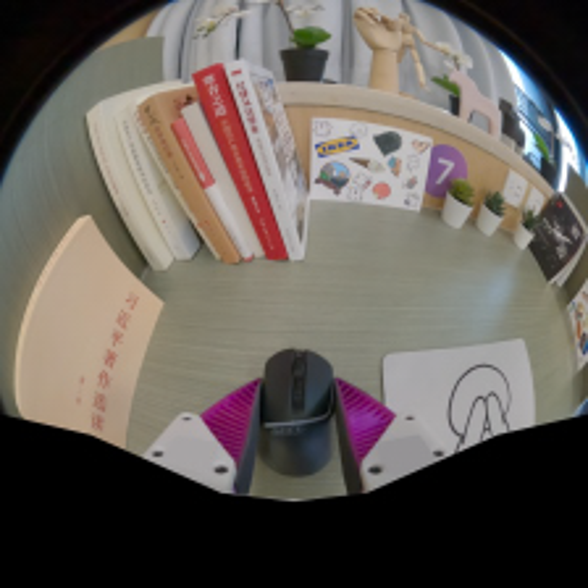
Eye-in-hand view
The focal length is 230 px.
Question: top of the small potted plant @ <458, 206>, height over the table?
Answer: 0.088 m

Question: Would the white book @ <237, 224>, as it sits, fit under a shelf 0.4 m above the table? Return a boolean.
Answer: true

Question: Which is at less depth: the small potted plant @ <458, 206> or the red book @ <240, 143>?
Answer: the red book

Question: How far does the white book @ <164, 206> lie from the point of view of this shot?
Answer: 0.223 m

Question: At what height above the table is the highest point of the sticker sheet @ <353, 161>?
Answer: 0.135 m

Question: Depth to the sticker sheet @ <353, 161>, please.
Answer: 0.320 m

